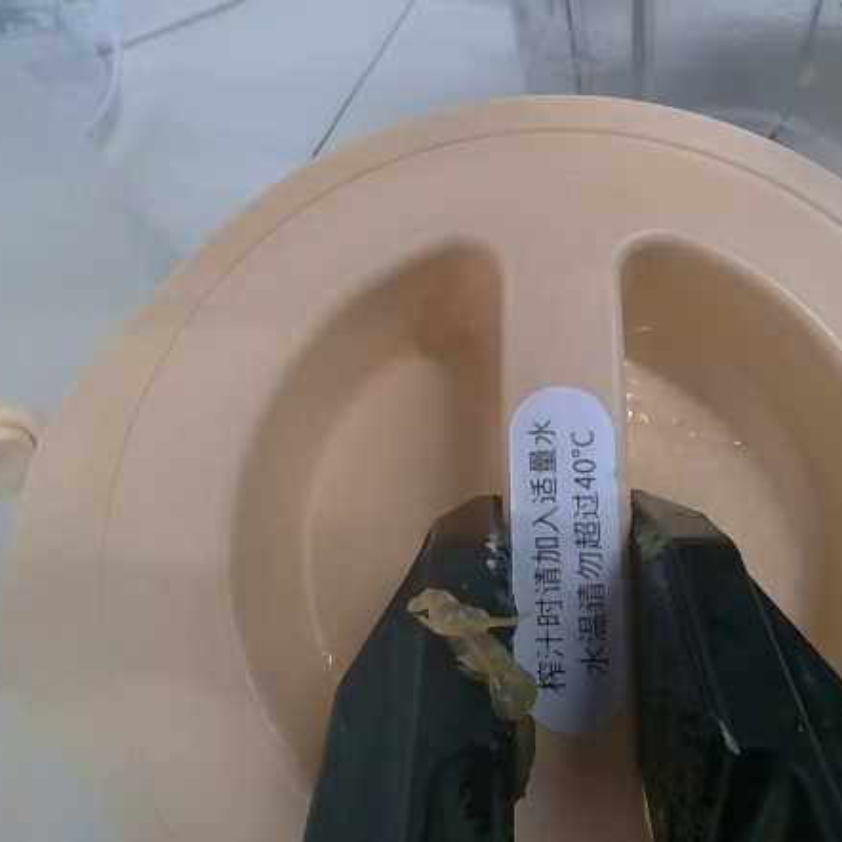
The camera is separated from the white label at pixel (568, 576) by 86 millimetres.
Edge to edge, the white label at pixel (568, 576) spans 13 millimetres.
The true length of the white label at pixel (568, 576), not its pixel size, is 41 millimetres.
